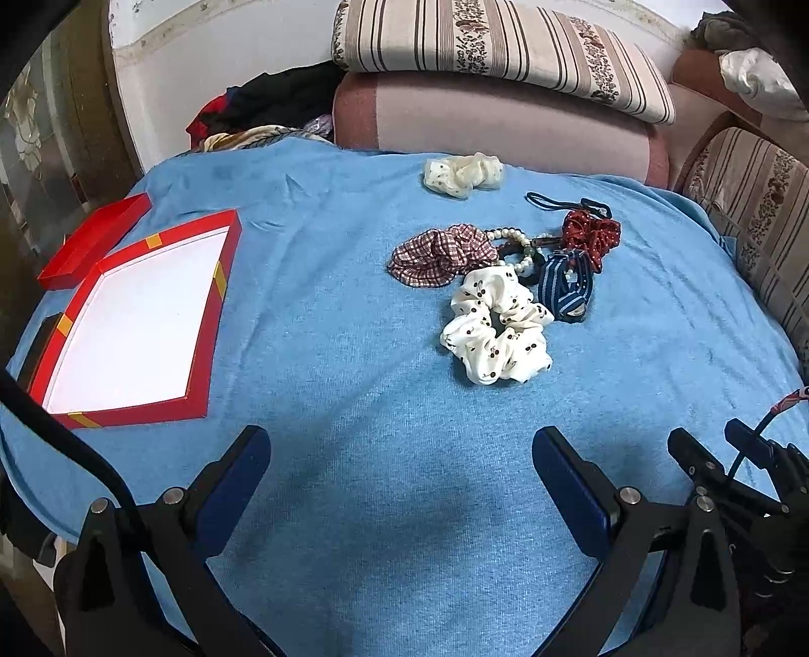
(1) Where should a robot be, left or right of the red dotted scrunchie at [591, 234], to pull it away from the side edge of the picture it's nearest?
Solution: Left
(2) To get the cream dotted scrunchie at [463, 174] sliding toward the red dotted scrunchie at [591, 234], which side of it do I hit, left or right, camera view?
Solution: Left
